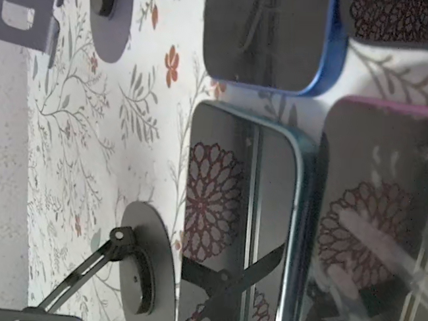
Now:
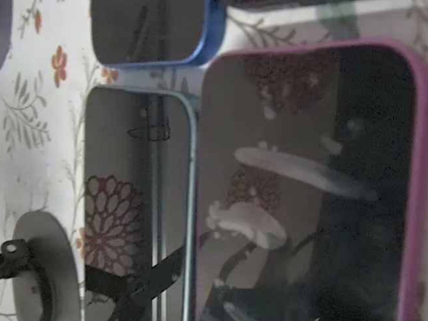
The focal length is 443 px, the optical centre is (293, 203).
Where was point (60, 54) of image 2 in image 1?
[173, 54]
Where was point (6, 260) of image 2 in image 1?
[114, 246]
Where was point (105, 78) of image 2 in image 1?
[213, 88]
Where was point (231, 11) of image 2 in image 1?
[354, 43]
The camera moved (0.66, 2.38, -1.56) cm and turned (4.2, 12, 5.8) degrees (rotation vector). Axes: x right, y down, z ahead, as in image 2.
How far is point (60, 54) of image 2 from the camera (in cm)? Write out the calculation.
Same point in image 1: (173, 54)
Lens distortion: small, but non-square pixels can throw off triangulation
Depth ≈ 20.9 cm
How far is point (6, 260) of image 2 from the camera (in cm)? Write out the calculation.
Same point in image 1: (114, 246)
Lens distortion: small
Without the rotation = (114, 246) rotated by (-4.2, -12, -5.8) degrees = (-1, 312)
Shift in y = 312 - 260 = 52 px
Pixels from centre = 312 - 203 = 109 px
Depth = (focal length × move down - pixels from centre × move ahead) / shift = (443 × 2.38 - 109 × (-1.56)) / 52 = (1054.34 - (-170.04)) / 52 = 1224.38 / 52 = 23.5 cm
